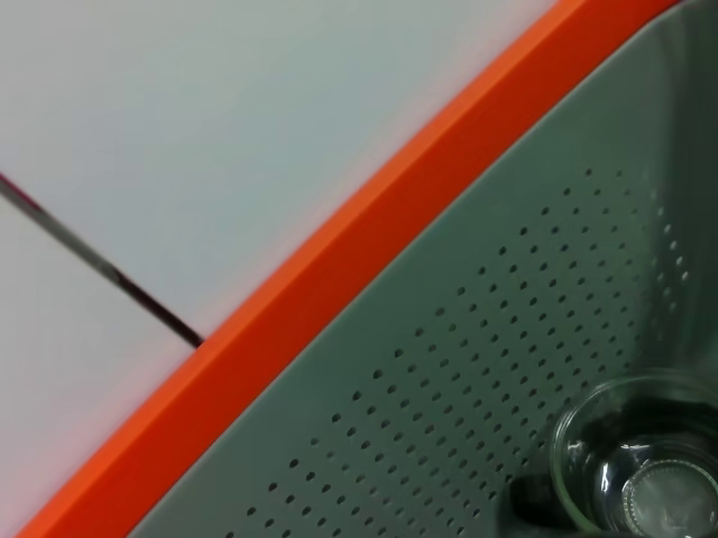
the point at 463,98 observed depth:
21.1 cm
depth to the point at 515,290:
24.7 cm
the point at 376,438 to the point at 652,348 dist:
13.9 cm
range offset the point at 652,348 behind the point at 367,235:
9.6 cm
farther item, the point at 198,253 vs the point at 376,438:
the point at 376,438
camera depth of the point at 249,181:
19.2 cm
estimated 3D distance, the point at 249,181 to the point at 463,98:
7.2 cm
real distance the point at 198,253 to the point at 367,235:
5.0 cm
